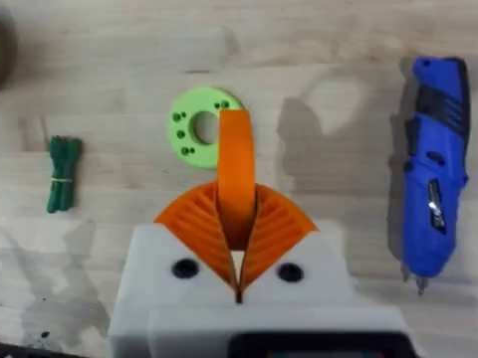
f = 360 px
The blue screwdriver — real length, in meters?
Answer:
~0.203m.
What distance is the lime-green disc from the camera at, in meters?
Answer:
~0.395m.
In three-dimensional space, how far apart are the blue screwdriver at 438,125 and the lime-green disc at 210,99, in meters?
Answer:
~0.223m.
